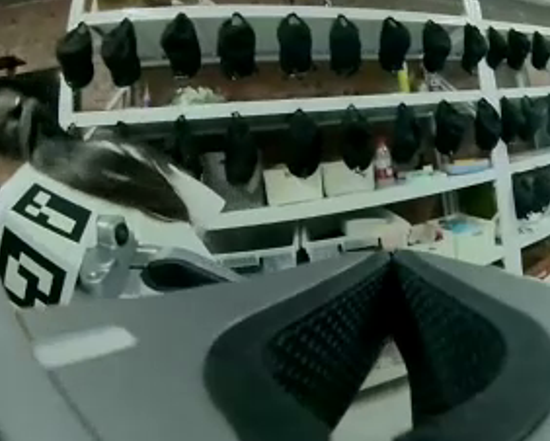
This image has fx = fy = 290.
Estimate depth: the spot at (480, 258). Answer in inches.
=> 50.8 inches.
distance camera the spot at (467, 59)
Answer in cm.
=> 105.6 centimeters.
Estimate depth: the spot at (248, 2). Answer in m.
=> 1.665 meters.
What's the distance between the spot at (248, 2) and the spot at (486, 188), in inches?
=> 79.5 inches.
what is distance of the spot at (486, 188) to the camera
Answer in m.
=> 1.547 meters.
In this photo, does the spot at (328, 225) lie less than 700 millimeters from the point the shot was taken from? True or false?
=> False.
